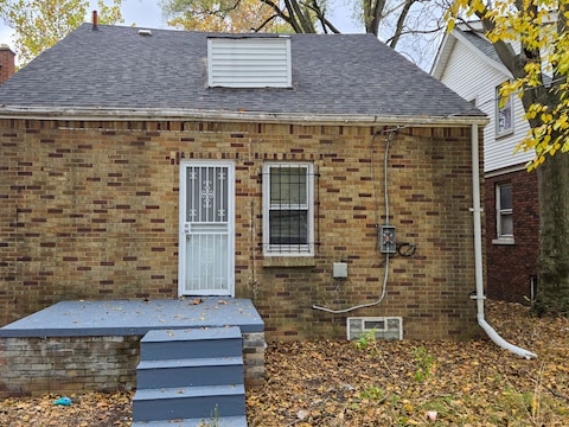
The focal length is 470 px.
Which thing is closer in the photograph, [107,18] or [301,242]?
[301,242]

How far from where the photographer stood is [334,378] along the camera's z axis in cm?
541

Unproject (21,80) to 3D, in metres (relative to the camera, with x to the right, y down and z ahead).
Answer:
(-4.13, -2.10, 7.16)

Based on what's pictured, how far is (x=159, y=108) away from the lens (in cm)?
672

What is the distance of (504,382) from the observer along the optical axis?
210 inches

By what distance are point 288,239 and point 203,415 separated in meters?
3.36

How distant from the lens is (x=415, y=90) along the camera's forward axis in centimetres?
804

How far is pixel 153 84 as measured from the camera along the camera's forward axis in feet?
24.9

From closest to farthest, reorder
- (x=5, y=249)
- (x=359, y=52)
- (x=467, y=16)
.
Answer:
(x=5, y=249) < (x=467, y=16) < (x=359, y=52)

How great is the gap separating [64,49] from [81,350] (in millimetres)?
5903

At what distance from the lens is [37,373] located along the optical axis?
16.2 feet

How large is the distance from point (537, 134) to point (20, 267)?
23.4 feet

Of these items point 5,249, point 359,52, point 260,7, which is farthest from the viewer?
point 260,7

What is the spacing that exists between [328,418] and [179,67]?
6461 mm

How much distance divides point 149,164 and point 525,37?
5.88 m

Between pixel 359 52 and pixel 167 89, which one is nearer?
pixel 167 89

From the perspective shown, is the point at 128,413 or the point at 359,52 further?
the point at 359,52

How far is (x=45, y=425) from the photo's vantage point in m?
4.21

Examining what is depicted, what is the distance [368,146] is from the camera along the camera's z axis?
7.27 metres

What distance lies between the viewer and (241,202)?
6995 millimetres

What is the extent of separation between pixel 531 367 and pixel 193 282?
458 centimetres

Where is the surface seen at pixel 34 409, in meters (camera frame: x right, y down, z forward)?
(-2.49, 1.96, 4.56)

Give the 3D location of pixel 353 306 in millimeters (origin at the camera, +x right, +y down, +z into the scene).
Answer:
(1035, 1397, 7097)
